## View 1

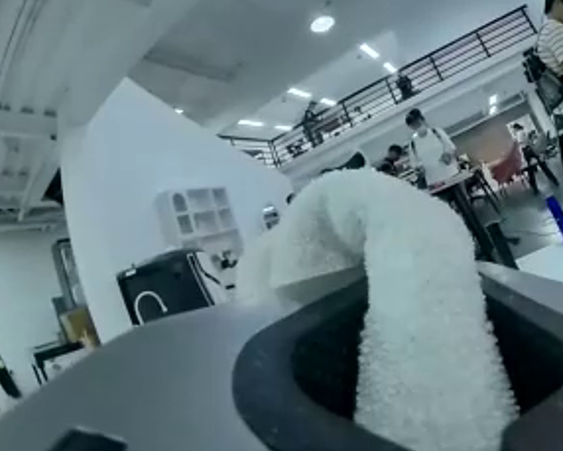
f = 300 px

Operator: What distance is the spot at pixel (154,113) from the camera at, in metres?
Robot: 3.82 meters
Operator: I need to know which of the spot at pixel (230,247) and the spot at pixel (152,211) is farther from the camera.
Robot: the spot at pixel (230,247)
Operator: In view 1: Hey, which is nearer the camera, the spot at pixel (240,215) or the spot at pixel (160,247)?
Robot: the spot at pixel (160,247)
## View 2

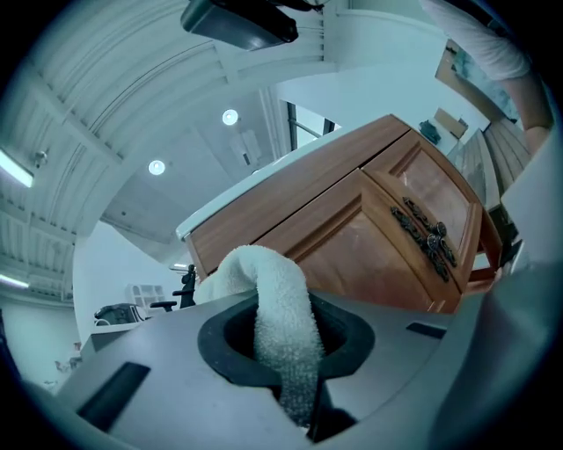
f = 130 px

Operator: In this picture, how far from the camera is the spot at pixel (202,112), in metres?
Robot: 2.73 meters
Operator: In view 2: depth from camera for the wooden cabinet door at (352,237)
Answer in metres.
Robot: 0.16 meters
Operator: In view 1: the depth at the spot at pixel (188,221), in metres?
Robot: 3.83 meters
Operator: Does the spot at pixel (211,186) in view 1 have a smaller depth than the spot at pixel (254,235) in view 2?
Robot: no
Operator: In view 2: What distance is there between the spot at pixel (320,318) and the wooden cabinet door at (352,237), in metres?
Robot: 0.12 meters
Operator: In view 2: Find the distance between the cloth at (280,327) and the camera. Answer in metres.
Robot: 0.06 meters
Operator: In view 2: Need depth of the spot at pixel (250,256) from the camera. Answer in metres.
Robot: 0.09 meters
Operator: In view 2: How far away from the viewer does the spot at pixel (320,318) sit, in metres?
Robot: 0.07 meters
